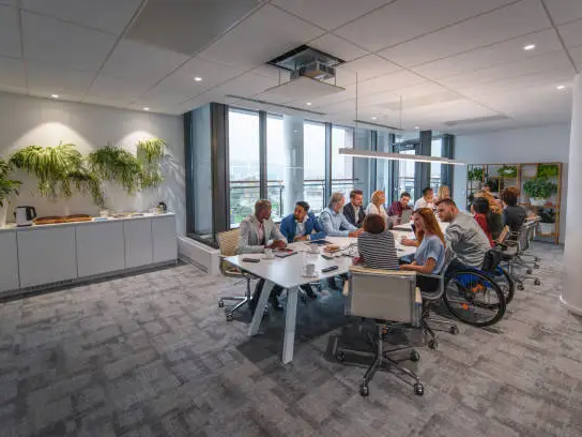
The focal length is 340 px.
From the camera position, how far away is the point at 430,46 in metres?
3.08

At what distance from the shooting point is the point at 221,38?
2944 millimetres

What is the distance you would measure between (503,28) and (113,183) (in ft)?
19.1

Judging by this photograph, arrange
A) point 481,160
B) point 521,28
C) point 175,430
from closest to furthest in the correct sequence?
point 175,430 → point 521,28 → point 481,160

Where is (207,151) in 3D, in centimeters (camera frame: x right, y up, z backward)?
(-144, 115, -584)

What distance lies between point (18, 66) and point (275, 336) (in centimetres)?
396

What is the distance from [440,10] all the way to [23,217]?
5557mm

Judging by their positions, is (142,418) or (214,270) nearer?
(142,418)

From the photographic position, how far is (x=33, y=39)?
2955 millimetres

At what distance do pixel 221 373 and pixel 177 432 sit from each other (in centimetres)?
65

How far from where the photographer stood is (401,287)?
2.41 metres

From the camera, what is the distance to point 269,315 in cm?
392

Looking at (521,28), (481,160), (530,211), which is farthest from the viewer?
(481,160)

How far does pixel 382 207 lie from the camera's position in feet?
19.4

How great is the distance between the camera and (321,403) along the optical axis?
2418mm

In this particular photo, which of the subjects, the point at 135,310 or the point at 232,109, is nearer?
the point at 135,310

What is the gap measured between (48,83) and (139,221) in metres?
2.29

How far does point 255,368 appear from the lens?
113 inches

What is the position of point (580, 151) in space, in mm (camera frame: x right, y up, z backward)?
(3255, 751, -3758)

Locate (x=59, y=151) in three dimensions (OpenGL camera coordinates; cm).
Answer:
(-346, 100, -512)

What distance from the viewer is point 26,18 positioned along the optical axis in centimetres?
259

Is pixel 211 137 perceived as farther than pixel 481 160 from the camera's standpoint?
No

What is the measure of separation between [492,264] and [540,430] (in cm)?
214
